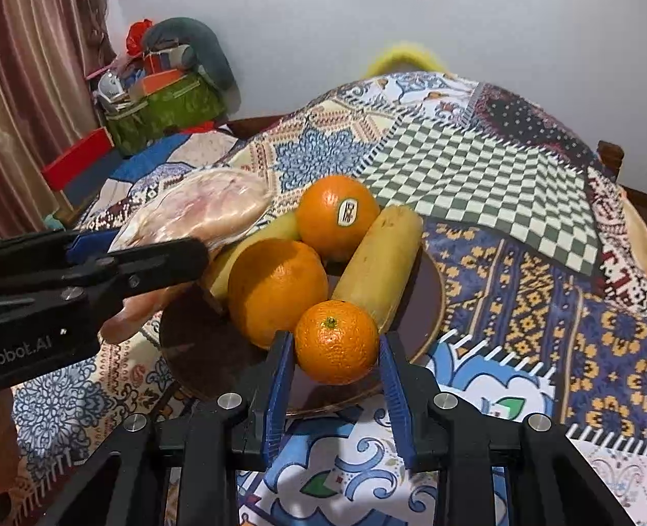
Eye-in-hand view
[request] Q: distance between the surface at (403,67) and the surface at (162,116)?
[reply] Looks like 1106 millimetres.
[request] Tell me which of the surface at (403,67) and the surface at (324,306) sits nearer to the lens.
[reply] The closer one is the surface at (324,306).
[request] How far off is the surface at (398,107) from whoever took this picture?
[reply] 406 millimetres.
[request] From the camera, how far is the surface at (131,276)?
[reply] The depth is 97 millimetres.
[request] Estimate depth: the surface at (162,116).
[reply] That's 1252 millimetres.
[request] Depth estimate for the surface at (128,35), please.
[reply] 1331 millimetres or so.
